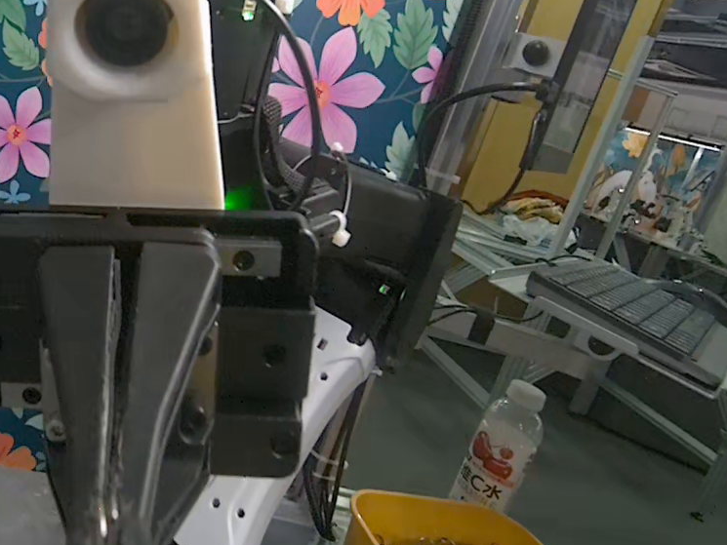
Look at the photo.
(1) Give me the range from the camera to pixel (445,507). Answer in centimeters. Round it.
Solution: ~90 cm
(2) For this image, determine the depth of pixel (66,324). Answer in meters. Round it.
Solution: ~0.14 m
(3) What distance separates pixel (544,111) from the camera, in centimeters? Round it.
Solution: ~64 cm
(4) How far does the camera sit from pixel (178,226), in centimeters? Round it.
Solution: ~18 cm
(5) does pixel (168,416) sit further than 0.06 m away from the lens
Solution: yes
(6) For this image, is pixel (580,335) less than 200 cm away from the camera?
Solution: yes
